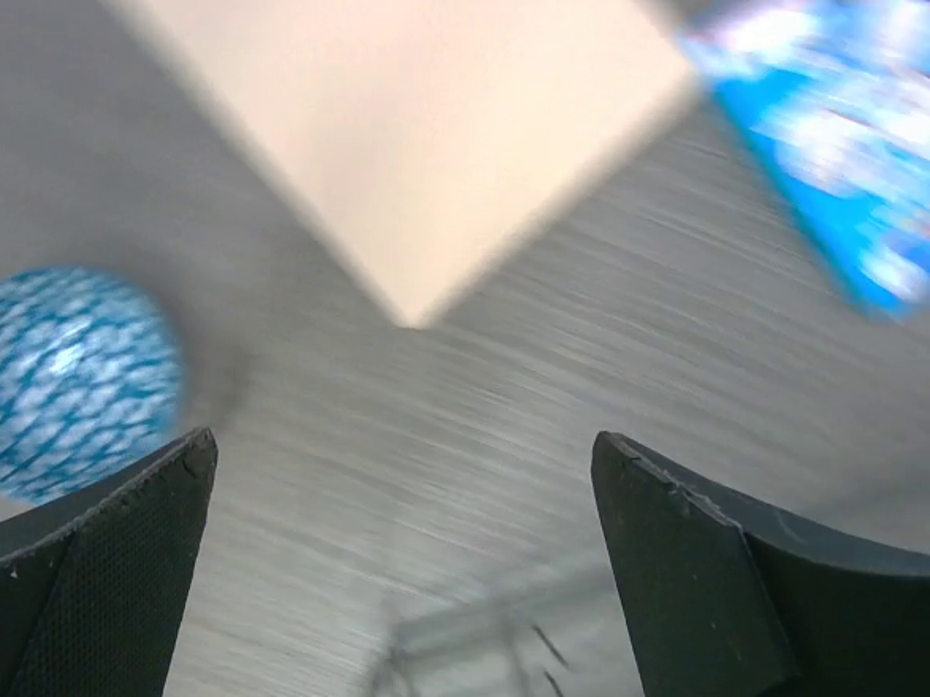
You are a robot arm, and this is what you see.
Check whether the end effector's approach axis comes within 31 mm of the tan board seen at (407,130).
no
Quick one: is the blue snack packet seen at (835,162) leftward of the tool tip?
no
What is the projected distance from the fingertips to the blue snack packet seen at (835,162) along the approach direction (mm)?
About 242 mm along the axis.
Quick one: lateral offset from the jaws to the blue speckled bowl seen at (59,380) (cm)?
Close to 17.2 cm left.
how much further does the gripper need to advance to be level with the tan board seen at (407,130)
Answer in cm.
About 26.0 cm.
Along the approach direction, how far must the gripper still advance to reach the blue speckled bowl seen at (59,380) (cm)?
10.7 cm along the approach axis.
